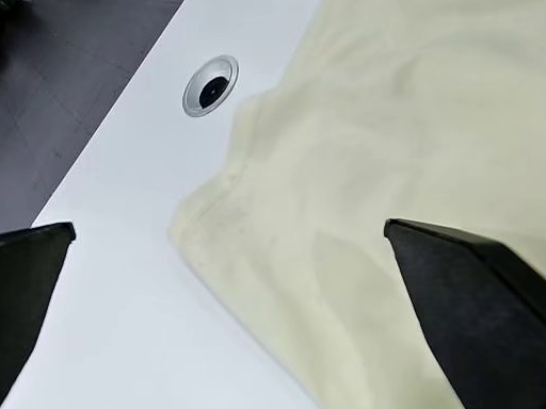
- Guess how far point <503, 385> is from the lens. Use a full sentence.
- From the viewpoint of this photo, point <503, 385> is 58 mm away.
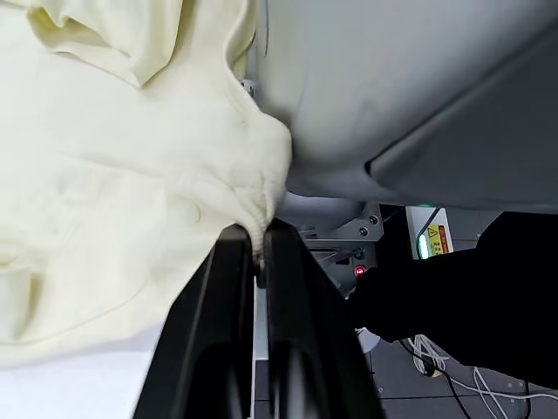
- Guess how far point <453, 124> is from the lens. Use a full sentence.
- From the viewpoint of this photo, point <453, 124> is 69 mm away.
